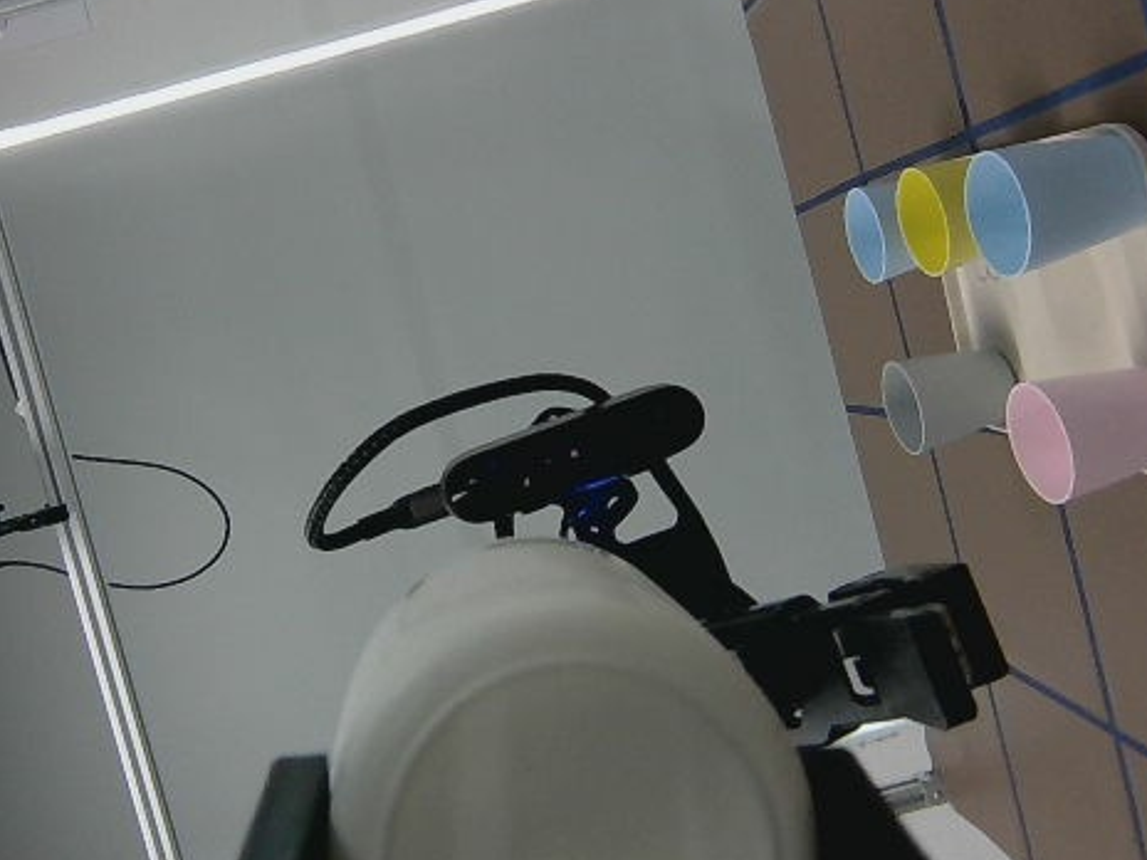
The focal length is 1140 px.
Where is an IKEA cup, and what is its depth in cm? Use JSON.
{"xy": [1083, 431], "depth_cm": 66.4}
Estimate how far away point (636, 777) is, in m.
0.139
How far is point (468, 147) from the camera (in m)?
2.246
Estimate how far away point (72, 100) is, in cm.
226.0
